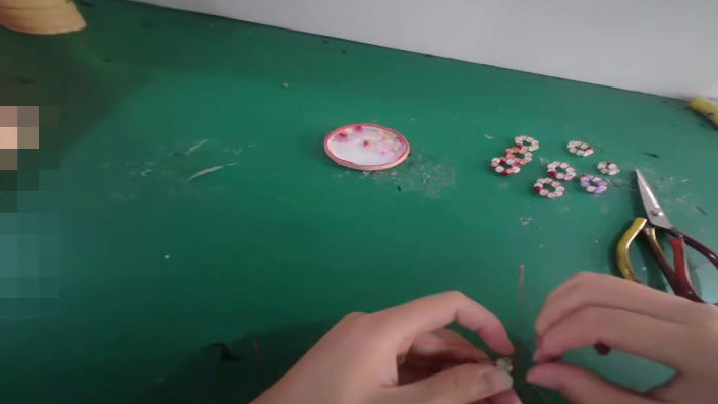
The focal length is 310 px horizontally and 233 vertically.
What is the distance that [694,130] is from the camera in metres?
0.352

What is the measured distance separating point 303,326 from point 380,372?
8.2 centimetres

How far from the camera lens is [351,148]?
303mm

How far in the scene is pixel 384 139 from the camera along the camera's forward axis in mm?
313

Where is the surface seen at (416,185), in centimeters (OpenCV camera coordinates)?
(5.2, -2.0, 27.9)

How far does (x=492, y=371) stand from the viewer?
135 mm

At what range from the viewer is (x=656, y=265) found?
213 millimetres

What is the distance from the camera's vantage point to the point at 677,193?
0.267m

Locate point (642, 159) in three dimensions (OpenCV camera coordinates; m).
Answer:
(0.344, -0.070, 0.304)

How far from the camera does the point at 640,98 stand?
41.0cm

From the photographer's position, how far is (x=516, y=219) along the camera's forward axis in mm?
250

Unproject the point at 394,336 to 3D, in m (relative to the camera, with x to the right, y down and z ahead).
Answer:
(0.016, 0.074, 0.135)

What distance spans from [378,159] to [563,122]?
0.267 meters

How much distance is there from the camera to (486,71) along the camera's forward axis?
42.8 cm

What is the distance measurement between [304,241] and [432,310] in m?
0.125

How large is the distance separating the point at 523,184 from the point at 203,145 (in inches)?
11.29

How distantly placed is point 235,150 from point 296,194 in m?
0.080
